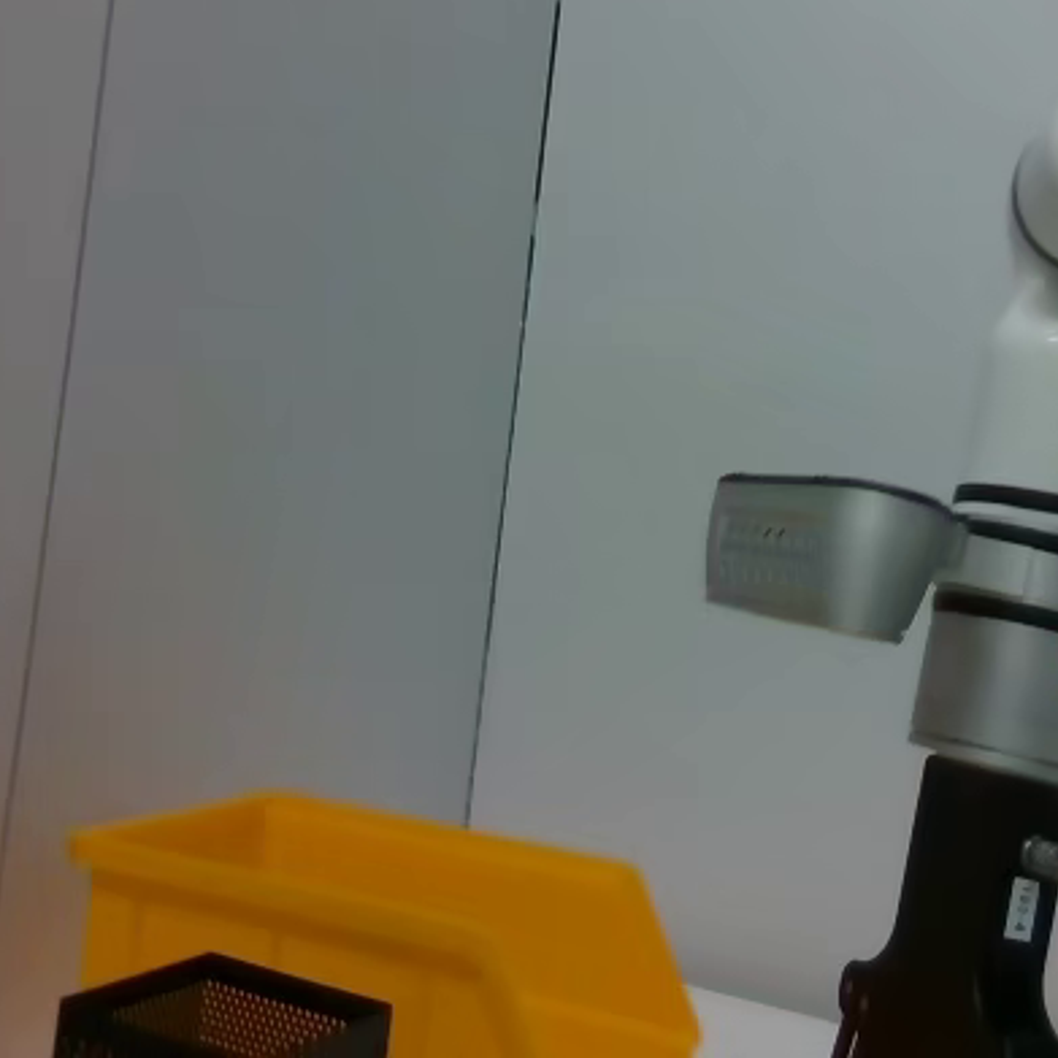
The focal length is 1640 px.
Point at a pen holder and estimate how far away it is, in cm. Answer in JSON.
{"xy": [217, 1013], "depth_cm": 52.7}
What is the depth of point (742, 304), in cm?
99.5
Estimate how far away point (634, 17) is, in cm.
103.5
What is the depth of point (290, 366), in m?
0.826
